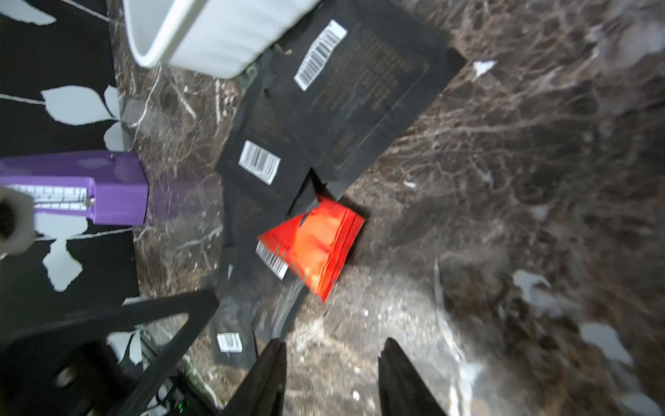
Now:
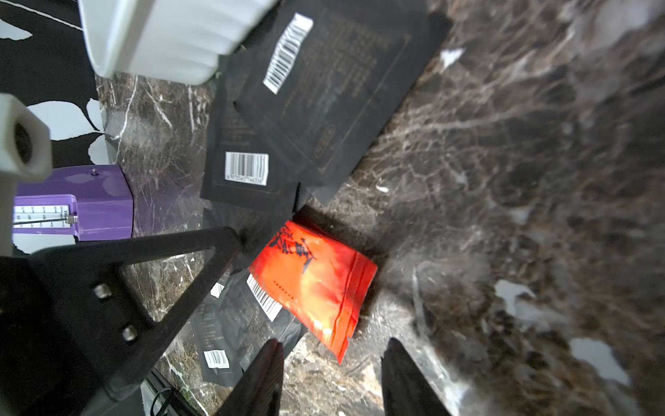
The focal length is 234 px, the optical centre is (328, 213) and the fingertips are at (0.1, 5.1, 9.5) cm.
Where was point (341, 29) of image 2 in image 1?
[371, 46]
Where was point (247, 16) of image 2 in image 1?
[286, 17]
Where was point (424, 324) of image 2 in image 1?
[443, 310]
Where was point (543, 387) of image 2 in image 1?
[553, 367]
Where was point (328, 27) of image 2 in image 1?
[360, 41]
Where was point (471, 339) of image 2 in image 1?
[488, 323]
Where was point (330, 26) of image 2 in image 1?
[362, 41]
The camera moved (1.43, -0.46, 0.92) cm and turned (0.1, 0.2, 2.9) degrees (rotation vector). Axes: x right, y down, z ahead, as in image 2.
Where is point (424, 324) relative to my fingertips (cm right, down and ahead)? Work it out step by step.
Match in image 1: (443, 310)
Lens distortion: small
With the camera's turn undone = (443, 310) rotated by (-0.1, -0.2, -2.9) degrees = (447, 304)
Disparity in x = 447 - 424 = 23 px
Pixels from centre = 447 - 328 = 119 px
Depth = (focal length × move right - pixels from centre × move ahead) / disparity = (234 × 1.43 - 119 × 0.92) / 23 = (334.62 - 109.48) / 23 = 225.14 / 23 = 9.8 cm
Right of the camera ≈ 4.1 cm
Down from the camera ≈ 4.4 cm
From the fingertips = (right, down, depth) - fingertips = (4.1, 4.4, 9.8) - (0.1, 5.1, 9.5) = (4.0, -0.7, 0.3) cm
Would closing now pinch that exact spot? maybe
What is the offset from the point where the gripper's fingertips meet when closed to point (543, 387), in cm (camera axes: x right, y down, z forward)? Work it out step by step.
Match in image 1: (553, 367)
Lens distortion: small
With the camera's turn undone = (553, 367) rotated by (-0.1, -0.2, -2.9) degrees = (559, 356)
Disparity in y = 356 - 387 = -31 px
Pixels from centre = 356 - 213 = 143 px
Depth = (focal length × move down - pixels from centre × move ahead) / disparity = (234 × (-0.46) - 143 × 0.92) / (-31) = (-107.64 - 131.56) / (-31) = -239.2 / (-31) = 7.7 cm
Right of the camera ≈ 7.2 cm
Down from the camera ≈ 5.4 cm
From the fingertips = (right, down, depth) - fingertips = (7.2, 5.4, 7.7) - (0.1, 5.1, 9.5) = (7.1, 0.3, -1.8) cm
Would closing now pinch that exact spot? no
